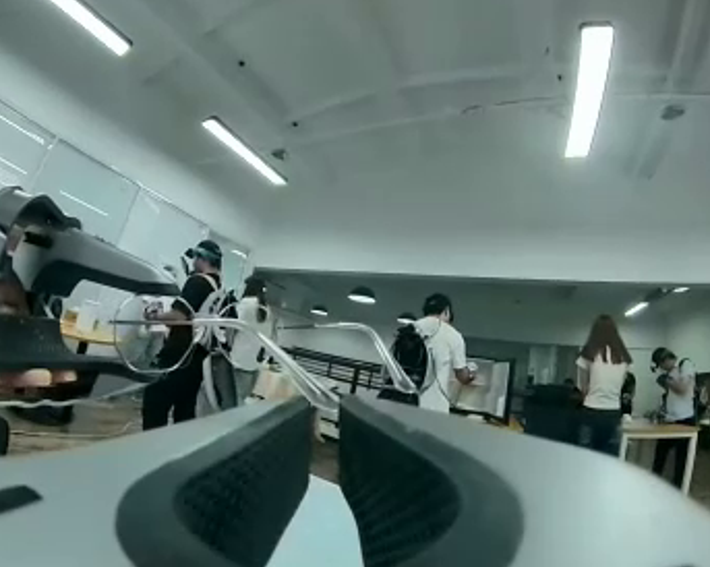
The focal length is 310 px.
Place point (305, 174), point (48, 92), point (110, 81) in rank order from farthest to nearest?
point (305, 174)
point (110, 81)
point (48, 92)

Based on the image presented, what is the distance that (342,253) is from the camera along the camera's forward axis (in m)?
4.24

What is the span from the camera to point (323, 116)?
11.371 feet

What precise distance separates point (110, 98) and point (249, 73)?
1850mm

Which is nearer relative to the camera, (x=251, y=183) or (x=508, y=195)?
(x=508, y=195)

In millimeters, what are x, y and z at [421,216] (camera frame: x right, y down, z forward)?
(845, -837, 3869)

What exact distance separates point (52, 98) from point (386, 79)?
383.4cm

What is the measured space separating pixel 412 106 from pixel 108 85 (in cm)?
374.3

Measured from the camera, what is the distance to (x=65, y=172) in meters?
2.57

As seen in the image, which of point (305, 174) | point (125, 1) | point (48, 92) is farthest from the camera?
point (305, 174)

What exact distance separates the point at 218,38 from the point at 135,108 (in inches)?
62.14

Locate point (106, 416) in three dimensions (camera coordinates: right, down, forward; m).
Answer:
(-2.305, 1.343, 2.365)

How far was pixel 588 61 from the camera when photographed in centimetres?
129.3

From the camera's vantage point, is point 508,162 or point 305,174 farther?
point 305,174

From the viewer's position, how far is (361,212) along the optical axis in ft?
14.09

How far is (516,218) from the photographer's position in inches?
130.81

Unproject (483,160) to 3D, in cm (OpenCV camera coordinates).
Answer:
(164.1, -151.0, 364.2)

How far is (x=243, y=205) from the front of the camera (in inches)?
186.68

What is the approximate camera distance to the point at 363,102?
10.434 feet

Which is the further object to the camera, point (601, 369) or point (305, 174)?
point (305, 174)

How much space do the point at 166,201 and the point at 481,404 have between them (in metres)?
4.25

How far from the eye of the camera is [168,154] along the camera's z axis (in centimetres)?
361.1

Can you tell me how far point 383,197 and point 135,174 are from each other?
333.7 centimetres
